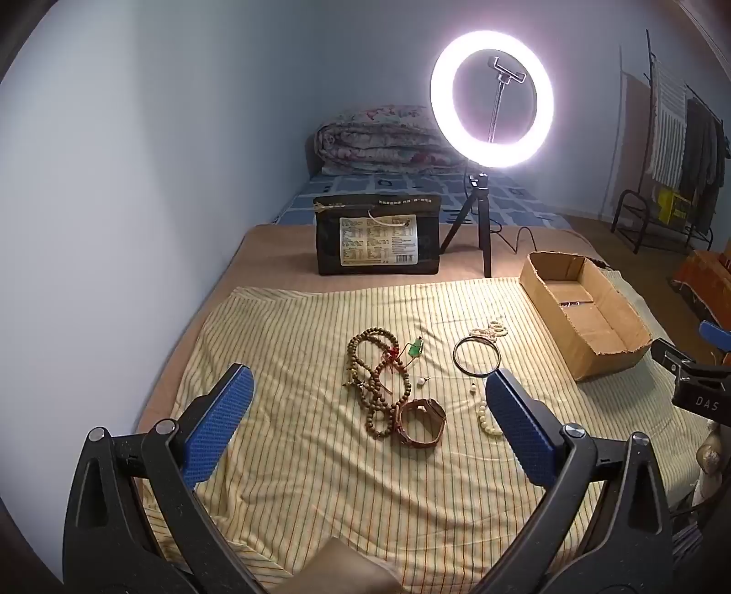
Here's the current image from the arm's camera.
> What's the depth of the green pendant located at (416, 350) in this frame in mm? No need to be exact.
approx. 383 mm
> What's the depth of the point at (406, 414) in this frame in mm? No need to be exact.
approx. 305 mm
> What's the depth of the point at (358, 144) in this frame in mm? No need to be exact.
approx. 1130 mm
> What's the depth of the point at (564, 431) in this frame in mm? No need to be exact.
approx. 60 mm
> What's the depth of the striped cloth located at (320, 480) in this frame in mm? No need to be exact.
approx. 241 mm
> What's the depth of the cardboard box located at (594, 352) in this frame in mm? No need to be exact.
approx. 268 mm
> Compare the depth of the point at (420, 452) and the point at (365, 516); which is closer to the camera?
the point at (365, 516)
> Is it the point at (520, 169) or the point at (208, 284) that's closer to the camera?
the point at (208, 284)
